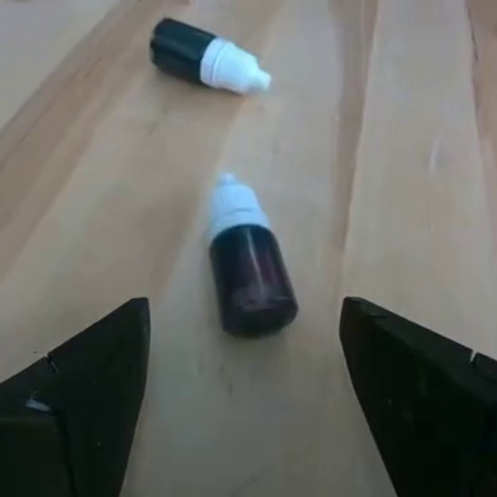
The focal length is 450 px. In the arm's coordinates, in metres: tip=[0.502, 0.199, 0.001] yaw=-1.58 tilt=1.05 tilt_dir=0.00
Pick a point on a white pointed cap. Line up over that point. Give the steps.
White pointed cap: pixel (236, 209)
Where the gripper would land: (255, 320)
Offset right in the image ~ -0.004 m
Offset up in the image ~ 0.028 m
Image right, in the arm's axes = (cos(yaw), sin(yaw)) = (cos(-1.58), sin(-1.58)) = (-0.009, -1.000)
Image up, in the arm's axes = (-sin(yaw), cos(yaw)) = (1.000, -0.009)
Move = offset right * image right + offset up * image up = -0.004 * (-0.009, -1.000) + 0.028 * (1.000, -0.009) = (0.028, 0.004) m
New position = tip + move = (0.502, 0.199) + (0.028, 0.004) = (0.530, 0.203) m
Distance to move = sqrt(0.028**2 + 0.004**2) = 0.028 m
Lined up already (within 0.02 m)? 0.028 >= 0.02, so no
